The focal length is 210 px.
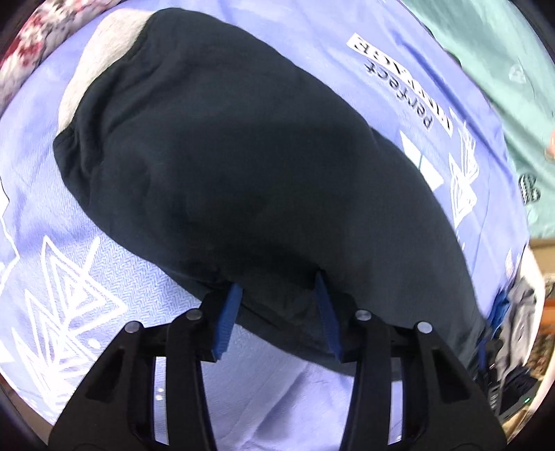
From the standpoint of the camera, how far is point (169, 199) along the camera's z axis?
0.338 feet

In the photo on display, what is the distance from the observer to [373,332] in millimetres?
61

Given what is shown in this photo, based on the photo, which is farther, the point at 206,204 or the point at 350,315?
the point at 206,204

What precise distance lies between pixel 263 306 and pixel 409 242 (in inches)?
4.64

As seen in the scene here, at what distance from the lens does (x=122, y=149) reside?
0.309ft

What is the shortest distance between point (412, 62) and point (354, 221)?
0.277 m

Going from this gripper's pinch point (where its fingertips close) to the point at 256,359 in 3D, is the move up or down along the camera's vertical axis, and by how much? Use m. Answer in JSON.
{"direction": "down", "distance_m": 0.066}

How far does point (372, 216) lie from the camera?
0.445 ft

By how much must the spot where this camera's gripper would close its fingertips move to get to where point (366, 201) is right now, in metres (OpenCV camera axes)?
(0.060, -0.049, 0.004)

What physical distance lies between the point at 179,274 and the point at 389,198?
14.9 cm

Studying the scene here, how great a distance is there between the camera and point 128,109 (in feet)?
0.301

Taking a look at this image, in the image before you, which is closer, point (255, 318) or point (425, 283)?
point (255, 318)

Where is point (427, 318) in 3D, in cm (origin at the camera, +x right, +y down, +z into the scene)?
(14.5, 9.2, 15.2)

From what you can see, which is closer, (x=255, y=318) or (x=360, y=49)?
(x=255, y=318)

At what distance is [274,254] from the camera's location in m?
0.121

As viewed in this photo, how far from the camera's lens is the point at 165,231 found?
0.104 metres

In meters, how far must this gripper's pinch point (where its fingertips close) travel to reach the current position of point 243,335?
0.049

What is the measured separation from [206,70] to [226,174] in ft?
0.230

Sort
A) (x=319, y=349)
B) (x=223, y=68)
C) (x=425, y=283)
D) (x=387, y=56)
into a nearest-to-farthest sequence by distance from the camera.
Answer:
(x=223, y=68)
(x=319, y=349)
(x=425, y=283)
(x=387, y=56)

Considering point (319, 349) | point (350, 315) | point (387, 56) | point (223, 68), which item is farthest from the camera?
point (387, 56)

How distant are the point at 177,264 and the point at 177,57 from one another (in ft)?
0.423

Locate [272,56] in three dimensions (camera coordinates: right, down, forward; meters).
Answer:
(-0.003, -0.110, 0.111)

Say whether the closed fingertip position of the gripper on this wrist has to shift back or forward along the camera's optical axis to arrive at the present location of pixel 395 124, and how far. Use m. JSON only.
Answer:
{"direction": "forward", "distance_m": 0.052}

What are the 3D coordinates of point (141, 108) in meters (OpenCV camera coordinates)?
(-0.080, -0.068, 0.095)

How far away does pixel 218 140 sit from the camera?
10.8cm

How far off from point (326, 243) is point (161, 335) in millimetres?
102

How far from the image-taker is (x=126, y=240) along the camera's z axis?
0.341ft
